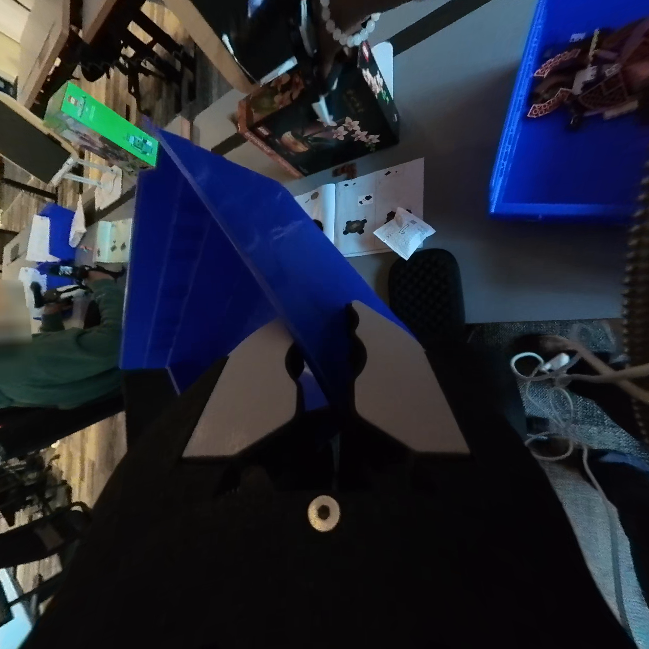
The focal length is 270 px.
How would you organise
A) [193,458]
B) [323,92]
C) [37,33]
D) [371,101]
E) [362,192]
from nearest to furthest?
[193,458] → [323,92] → [371,101] → [362,192] → [37,33]

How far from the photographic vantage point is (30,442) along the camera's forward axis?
33.74 inches

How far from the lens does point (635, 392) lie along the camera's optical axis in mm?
139

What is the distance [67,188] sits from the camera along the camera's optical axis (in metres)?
3.807

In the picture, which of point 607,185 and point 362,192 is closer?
point 607,185

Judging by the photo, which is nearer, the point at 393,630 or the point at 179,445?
the point at 393,630

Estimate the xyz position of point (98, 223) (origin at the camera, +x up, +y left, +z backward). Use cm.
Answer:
(47.6, 107.2, -129.0)

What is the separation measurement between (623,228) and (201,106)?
2731 millimetres

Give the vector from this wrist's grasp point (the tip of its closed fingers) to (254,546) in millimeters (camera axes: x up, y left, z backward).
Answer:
(-46, 12, 98)

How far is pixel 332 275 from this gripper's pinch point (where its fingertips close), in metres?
0.027

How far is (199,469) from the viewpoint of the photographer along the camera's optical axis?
6.1 cm

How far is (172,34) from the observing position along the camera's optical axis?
2457mm

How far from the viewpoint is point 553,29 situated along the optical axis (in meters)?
0.395

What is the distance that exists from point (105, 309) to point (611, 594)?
1860mm

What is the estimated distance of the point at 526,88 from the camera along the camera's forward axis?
1.306 feet

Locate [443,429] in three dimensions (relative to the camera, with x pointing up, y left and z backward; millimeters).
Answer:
(-26, -30, -68)

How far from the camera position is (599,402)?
557mm

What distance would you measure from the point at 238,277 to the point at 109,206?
1379 mm

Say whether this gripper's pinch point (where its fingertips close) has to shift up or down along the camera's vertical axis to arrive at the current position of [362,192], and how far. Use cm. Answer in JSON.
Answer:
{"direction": "up", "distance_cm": 27.7}

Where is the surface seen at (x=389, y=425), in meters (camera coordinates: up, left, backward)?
(-0.026, -0.017, -0.069)

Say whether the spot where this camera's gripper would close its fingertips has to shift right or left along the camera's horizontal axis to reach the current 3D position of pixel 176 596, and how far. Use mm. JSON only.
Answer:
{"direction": "left", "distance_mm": 22}

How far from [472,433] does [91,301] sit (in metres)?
1.335

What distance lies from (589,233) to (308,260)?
469mm

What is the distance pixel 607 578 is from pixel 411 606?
138.8 centimetres

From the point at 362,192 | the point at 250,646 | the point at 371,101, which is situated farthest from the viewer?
the point at 362,192

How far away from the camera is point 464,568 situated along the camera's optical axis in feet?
0.141

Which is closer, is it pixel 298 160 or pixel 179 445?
pixel 179 445
